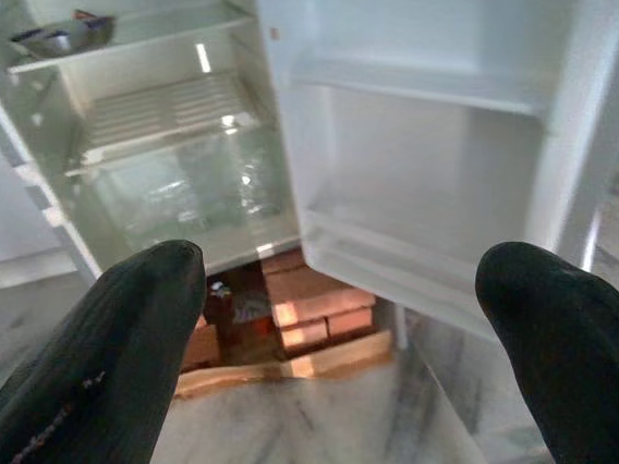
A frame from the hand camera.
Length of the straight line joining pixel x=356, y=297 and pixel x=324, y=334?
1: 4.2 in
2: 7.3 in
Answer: 1
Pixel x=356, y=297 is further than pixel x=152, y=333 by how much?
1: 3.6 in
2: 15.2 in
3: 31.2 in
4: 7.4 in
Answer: 3
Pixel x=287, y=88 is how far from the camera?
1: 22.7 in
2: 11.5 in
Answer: 1
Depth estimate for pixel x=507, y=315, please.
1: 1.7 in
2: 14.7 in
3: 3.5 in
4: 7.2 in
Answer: 3
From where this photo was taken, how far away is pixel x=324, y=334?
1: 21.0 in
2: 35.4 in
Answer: 2
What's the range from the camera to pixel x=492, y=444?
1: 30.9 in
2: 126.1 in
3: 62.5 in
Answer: 1
